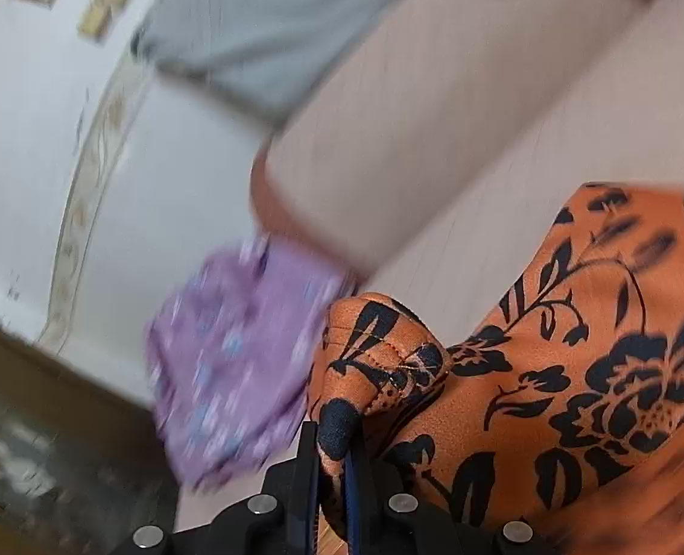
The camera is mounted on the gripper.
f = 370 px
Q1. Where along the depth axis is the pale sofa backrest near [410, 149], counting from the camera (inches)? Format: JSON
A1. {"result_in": 17.2}

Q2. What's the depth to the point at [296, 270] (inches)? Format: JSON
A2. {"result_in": 20.6}

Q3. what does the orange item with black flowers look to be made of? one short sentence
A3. It looks like soft woven fabric.

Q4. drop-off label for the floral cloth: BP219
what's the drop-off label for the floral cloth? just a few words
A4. BP219

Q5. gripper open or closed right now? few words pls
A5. closed, pinching fabric

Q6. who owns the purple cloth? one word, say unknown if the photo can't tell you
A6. Unknown

